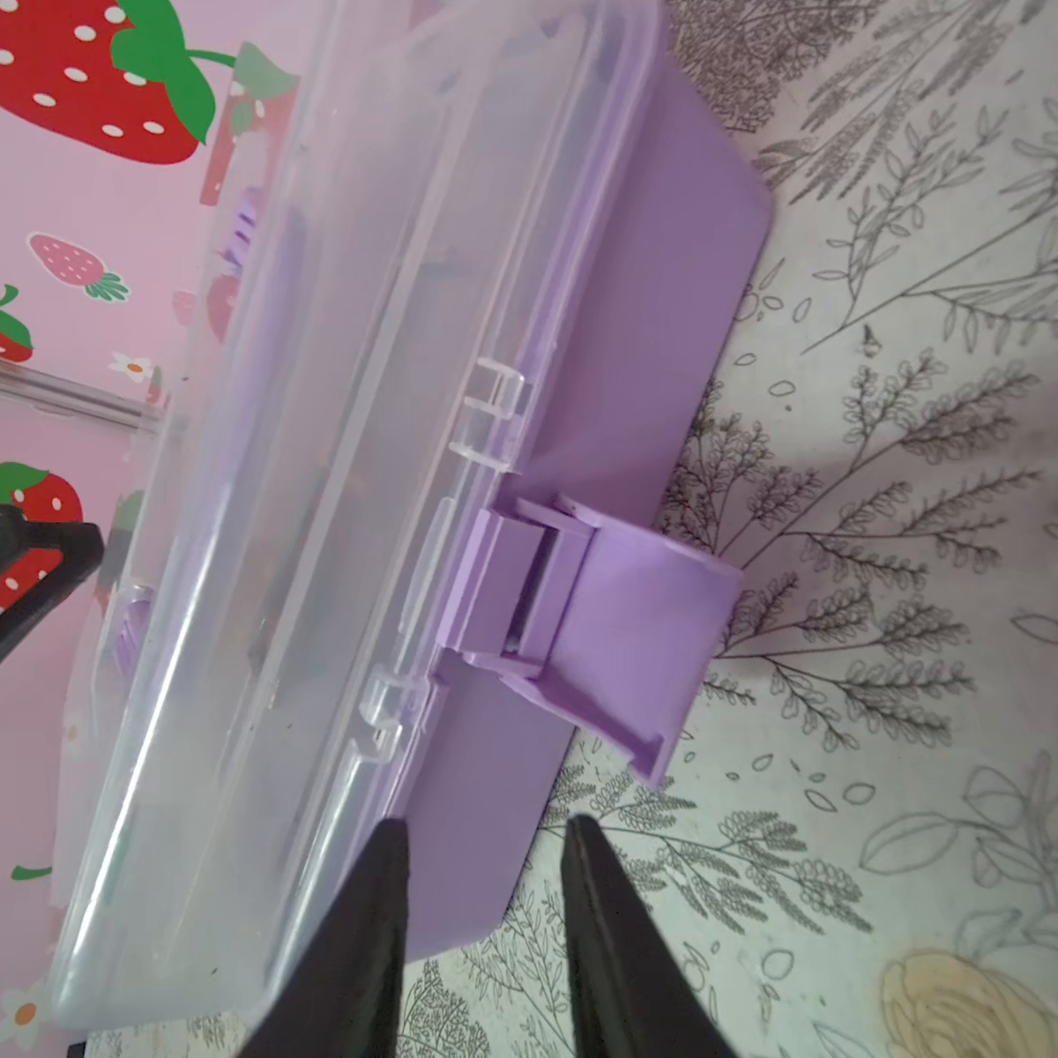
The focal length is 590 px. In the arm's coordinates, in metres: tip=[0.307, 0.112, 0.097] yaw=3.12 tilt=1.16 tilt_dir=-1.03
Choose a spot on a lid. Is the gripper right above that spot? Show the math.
Lid: at (346, 435)
Where the gripper would land: (753, 833)
Offset right in the picture ≈ -0.019 m
Offset up in the picture ≈ 0.073 m
Picture right, in the arm's axes = (cos(yaw), sin(yaw)) = (cos(3.12), sin(3.12)) = (-1.000, 0.022)
Picture up, in the arm's axes = (-sin(yaw), cos(yaw)) = (-0.022, -1.000)
Move = offset right × picture right + offset up × picture up = -0.019 × (-1.000, 0.022) + 0.073 × (-0.022, -1.000) = (0.017, -0.073) m
Goal = tip + move = (0.307, 0.112) + (0.017, -0.073) = (0.324, 0.039) m
Distance to move = √(0.017² + (-0.073)²) = 0.075 m
Lined up (within 0.02 m)? 0.075 ≥ 0.02, so no
